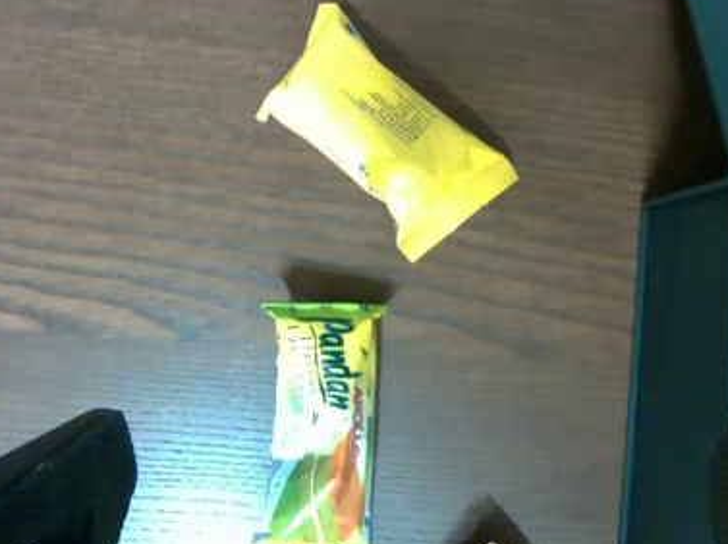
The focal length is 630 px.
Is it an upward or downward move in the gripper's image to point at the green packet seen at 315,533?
Should be down.
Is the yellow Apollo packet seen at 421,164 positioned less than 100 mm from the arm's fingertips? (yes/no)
no
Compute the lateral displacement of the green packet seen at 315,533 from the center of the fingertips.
Something like 43 mm to the left.
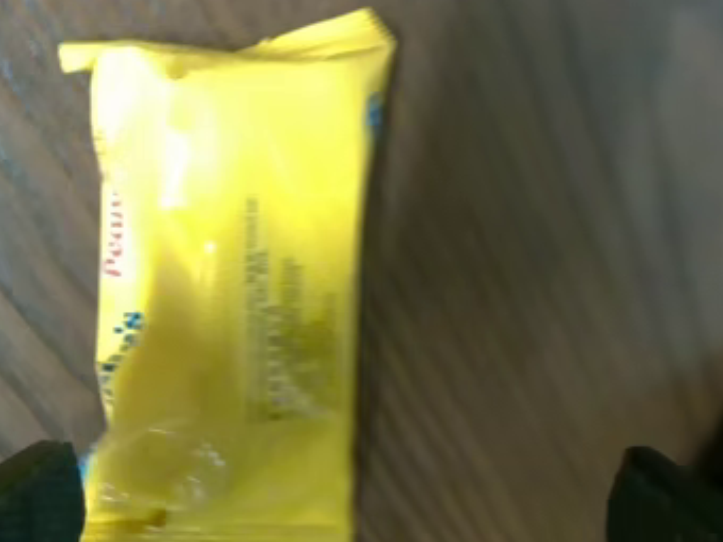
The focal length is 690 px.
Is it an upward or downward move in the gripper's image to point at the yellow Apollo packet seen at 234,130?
Should be up.
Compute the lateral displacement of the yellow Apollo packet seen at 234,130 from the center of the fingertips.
Something like 18 mm to the left.
